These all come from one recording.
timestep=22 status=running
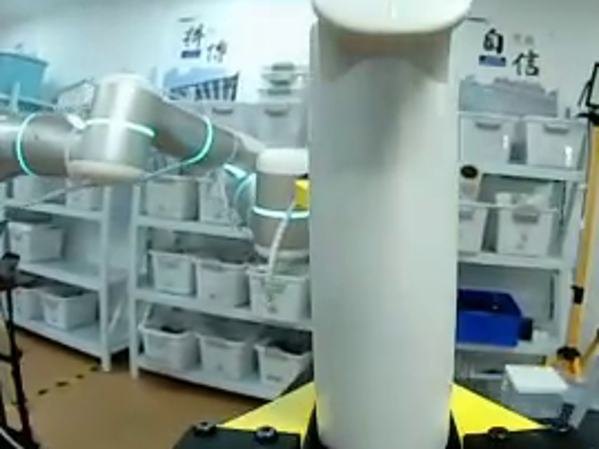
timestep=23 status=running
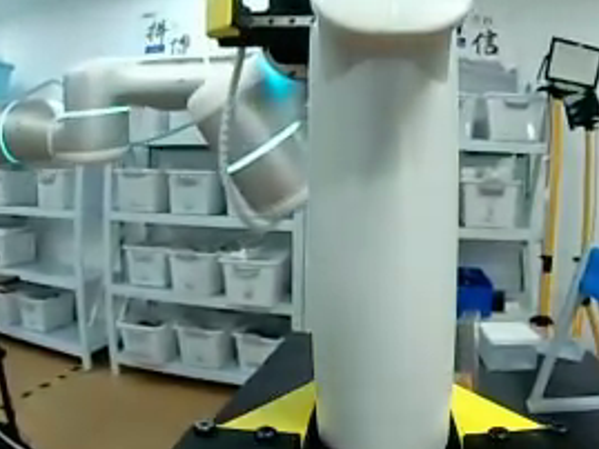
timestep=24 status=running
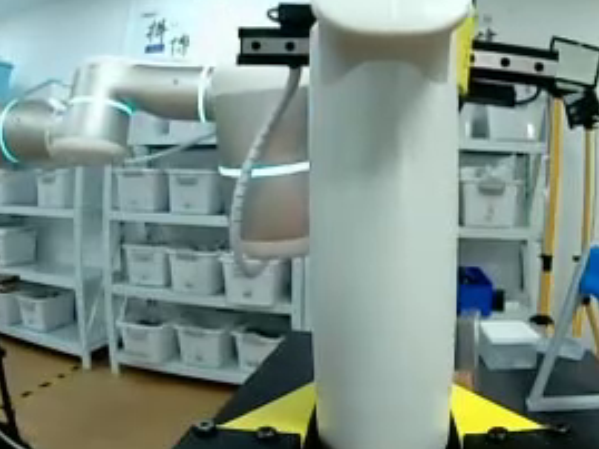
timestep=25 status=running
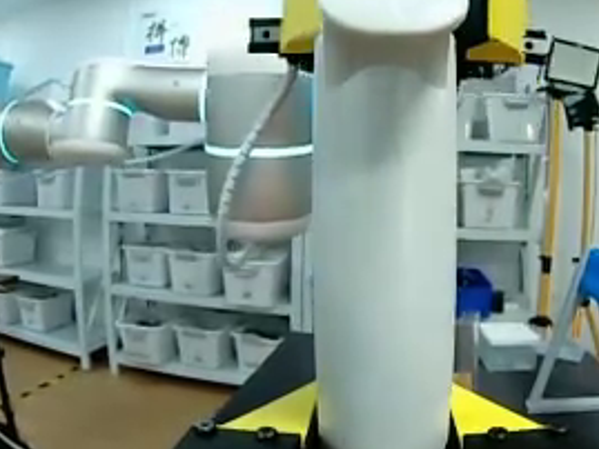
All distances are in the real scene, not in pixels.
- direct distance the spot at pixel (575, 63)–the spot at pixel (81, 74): 1.92 m
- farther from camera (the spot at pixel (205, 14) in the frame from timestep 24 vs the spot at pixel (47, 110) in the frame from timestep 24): the spot at pixel (205, 14) in the frame from timestep 24
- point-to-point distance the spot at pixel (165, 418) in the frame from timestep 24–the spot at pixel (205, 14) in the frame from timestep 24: 2.48 m
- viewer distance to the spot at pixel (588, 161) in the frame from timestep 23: 2.04 m
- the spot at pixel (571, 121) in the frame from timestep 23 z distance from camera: 2.17 m
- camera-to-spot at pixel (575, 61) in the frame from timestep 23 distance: 1.71 m
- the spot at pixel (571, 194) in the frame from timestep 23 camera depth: 2.40 m
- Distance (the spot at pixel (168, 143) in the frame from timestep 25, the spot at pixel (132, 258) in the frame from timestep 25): 0.69 m
